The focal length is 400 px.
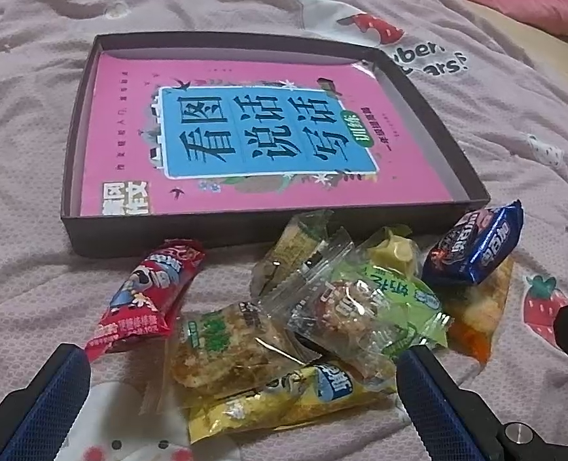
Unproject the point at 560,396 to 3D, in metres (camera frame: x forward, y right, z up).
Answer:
(0.221, 0.200, -0.115)

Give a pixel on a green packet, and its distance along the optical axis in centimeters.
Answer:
(393,307), 18.2 centimeters

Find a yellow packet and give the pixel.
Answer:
(282, 398)

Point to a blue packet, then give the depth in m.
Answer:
(478, 244), 0.221 m

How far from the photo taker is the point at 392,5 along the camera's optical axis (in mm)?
542

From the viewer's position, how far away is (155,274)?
179mm

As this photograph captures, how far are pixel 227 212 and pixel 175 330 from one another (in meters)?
0.070

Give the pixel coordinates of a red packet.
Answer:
(151,293)

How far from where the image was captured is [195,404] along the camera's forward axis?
0.564 feet

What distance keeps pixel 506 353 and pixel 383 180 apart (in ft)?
0.529

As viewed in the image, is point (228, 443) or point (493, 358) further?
point (493, 358)

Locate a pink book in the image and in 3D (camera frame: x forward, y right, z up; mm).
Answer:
(262, 143), at (306, -16, 67)

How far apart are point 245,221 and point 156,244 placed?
53mm

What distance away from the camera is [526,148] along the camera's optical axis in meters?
0.387

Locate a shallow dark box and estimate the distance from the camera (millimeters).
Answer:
(138, 241), 219 millimeters

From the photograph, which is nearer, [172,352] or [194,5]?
[172,352]

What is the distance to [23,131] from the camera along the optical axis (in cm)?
25.9

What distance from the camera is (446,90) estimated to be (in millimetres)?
423

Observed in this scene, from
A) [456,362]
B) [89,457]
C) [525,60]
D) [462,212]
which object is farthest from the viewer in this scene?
[525,60]

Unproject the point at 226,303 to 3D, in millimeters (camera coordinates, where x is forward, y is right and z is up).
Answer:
(222, -32, -41)

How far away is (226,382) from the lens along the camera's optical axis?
6.60 inches

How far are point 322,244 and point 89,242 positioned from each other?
0.132 m

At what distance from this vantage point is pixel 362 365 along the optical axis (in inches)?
7.22
